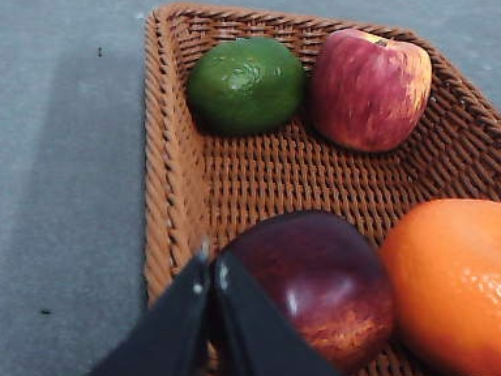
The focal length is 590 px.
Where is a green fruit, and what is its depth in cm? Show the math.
Pixel: (245, 88)
Edge pixels: (241, 39), (252, 134)
Size in the image = √((252 − 241)² + (134 − 39)²) = 96 px
True size ≈ 5.7 cm
Depth = focal length × true size ÷ size in the image = 590 × 5.7 ÷ 96 = 35.0 cm
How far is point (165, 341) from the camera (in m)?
0.090
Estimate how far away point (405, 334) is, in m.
0.230
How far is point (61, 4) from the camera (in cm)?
52.6
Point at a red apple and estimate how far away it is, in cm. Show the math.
Pixel: (371, 78)
Edge pixels: (312, 79), (424, 105)
Size in the image = √((424 − 312)² + (105 − 79)²) = 115 px
True size ≈ 6.6 cm
Depth = focal length × true size ÷ size in the image = 590 × 6.6 ÷ 115 = 33.9 cm
